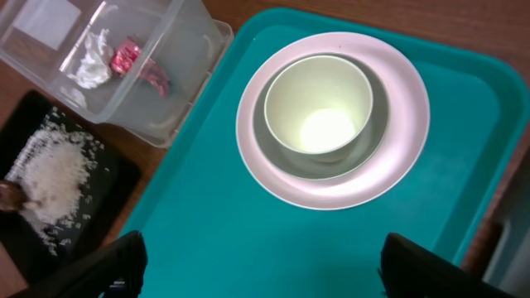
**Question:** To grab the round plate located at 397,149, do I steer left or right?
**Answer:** right

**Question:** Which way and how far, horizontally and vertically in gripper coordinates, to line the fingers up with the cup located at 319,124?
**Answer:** 5.8cm to the right / 2.3cm down

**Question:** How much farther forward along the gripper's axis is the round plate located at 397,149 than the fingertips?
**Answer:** about 15.1cm

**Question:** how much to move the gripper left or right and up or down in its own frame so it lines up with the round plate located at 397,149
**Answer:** 12.2cm to the right / 3.2cm down

